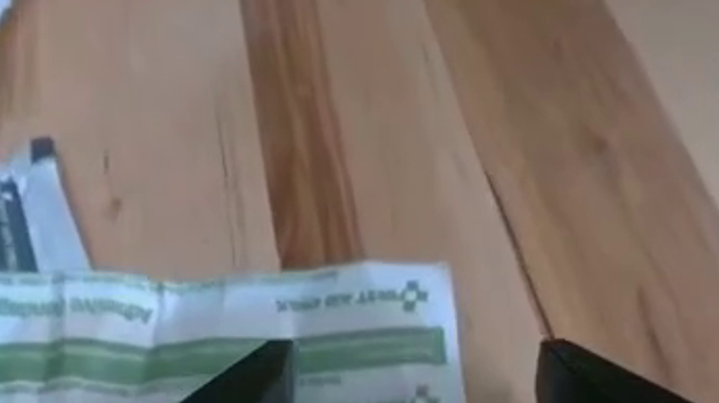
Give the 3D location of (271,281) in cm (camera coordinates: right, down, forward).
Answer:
(-1.6, 1.5, 12.4)

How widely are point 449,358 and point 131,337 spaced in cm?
5.6

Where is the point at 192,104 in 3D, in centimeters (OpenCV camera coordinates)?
(-3.7, -2.1, 15.0)

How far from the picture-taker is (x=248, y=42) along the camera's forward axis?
16.1 centimetres

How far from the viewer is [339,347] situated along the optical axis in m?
0.117

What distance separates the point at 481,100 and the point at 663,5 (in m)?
0.057

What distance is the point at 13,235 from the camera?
130 millimetres

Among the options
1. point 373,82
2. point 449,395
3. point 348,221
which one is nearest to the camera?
point 449,395

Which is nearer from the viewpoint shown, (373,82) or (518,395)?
(518,395)

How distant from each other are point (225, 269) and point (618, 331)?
73 mm

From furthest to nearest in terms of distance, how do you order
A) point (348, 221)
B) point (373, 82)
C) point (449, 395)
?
1. point (373, 82)
2. point (348, 221)
3. point (449, 395)

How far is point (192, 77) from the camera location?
154 mm

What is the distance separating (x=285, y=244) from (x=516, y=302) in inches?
1.77

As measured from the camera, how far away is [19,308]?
118 millimetres

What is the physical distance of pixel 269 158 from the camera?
14.2 cm

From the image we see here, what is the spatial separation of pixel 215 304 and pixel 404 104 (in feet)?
0.199

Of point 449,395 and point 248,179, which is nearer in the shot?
point 449,395

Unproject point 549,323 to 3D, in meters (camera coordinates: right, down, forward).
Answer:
(0.034, 0.022, 0.120)

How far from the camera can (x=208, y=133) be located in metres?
0.145

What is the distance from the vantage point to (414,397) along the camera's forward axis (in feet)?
0.364

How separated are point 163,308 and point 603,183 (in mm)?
90

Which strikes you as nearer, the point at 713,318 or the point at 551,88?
the point at 713,318

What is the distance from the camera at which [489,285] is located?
125 millimetres
